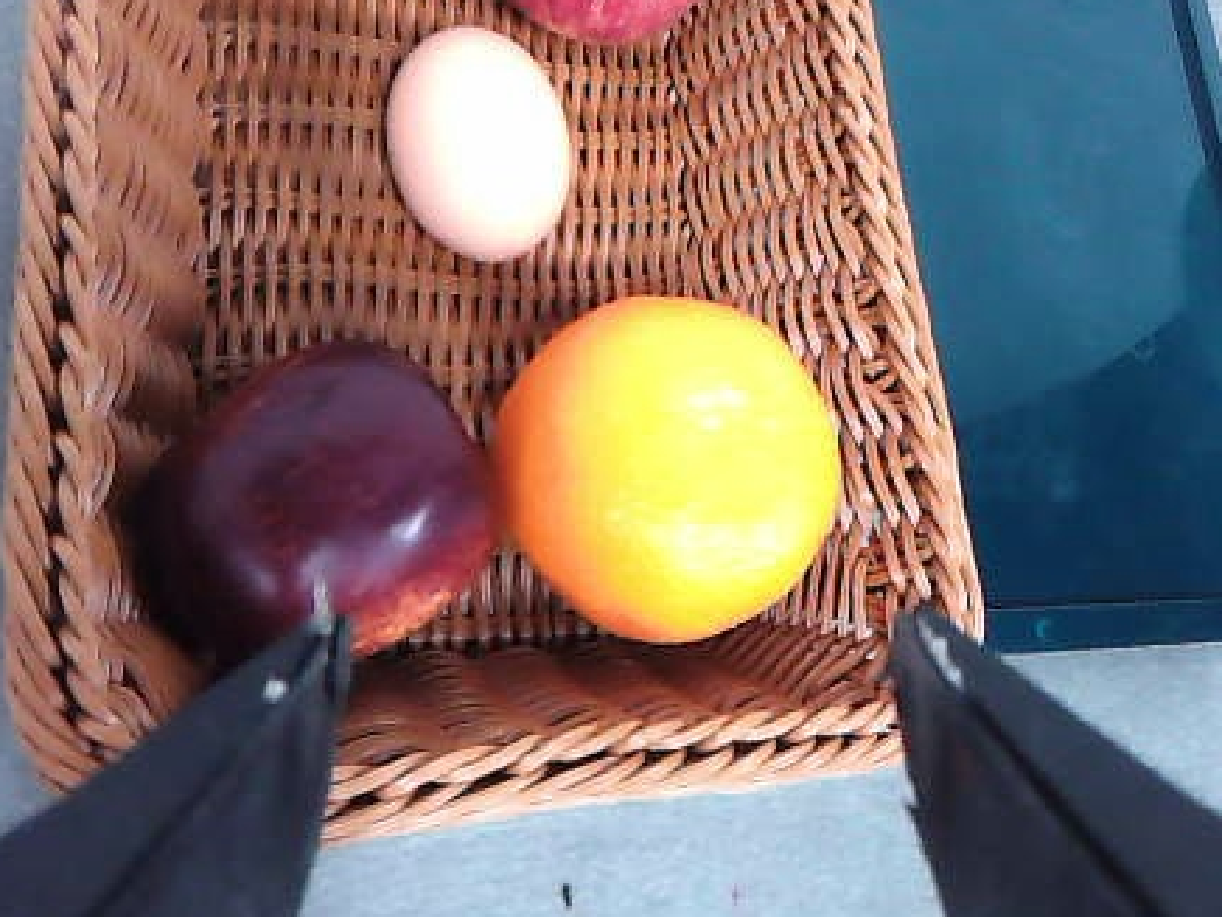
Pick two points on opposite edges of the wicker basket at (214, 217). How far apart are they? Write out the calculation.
Physical size ≈ 19.7 cm
Edges: (21, 255), (912, 255)
Apparent size = 912 - 21 = 891 px
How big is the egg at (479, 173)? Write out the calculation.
Physical size ≈ 5.6 cm
Edges: (479, 29), (479, 259)
Apparent size = 259 - 29 = 230 px
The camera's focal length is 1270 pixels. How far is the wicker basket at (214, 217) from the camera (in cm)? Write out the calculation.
Distance from the camera = focal length × physical size / apparent size = 1270 × 19.7 / 891 = 28.1 cm
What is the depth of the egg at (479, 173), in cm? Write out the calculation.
Distance from the camera = focal length × physical size / apparent size = 1270 × 5.6 / 230 = 30.9 cm
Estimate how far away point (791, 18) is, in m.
0.341
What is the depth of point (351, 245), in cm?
31.7
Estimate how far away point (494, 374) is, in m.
0.320
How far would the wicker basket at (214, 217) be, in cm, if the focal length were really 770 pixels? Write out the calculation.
Distance from the camera = focal length × physical size / apparent size = 770 × 19.7 / 891 = 17.0 cm
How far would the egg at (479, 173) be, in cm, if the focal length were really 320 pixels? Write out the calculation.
Distance from the camera = focal length × physical size / apparent size = 320 × 5.6 / 230 = 7.8 cm
